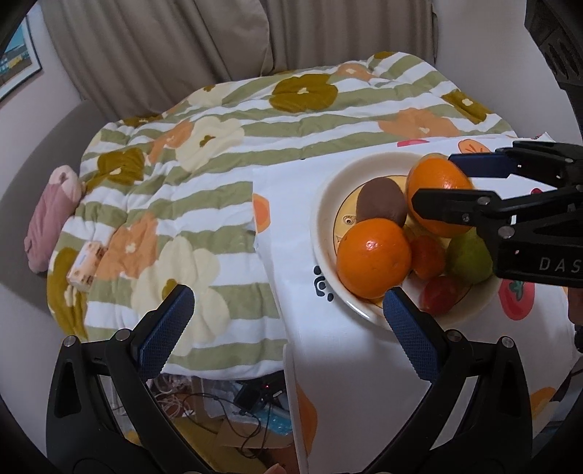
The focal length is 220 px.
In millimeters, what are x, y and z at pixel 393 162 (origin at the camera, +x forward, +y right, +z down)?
(230, 119, -70)

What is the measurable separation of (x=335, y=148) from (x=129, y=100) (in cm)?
123.4

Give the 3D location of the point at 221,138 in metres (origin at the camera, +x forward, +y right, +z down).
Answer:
(0.675, -0.221, -0.280)

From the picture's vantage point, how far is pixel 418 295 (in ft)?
0.533

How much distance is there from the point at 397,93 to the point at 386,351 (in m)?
0.816

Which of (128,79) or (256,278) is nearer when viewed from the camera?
(256,278)

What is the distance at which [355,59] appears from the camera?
39.37 inches

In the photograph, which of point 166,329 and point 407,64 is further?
point 407,64

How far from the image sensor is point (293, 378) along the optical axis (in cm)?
13.3

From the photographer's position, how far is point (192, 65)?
853 millimetres

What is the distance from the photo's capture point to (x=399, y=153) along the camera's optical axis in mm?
224

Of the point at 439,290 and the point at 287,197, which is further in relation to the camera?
the point at 287,197

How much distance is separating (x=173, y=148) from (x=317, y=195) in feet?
2.372

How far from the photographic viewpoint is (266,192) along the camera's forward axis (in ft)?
0.888

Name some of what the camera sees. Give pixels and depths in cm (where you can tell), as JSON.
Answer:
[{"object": "brown kiwi", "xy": [381, 201], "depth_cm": 18.5}, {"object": "flowered striped quilt", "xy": [219, 153], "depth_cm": 64.7}, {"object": "pink plush", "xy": [51, 215]}, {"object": "tissue pack", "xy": [86, 266]}, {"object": "plate", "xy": [324, 204], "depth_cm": 20.9}]

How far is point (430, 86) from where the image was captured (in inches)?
28.12

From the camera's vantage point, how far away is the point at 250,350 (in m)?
0.431

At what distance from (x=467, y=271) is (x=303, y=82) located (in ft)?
2.842
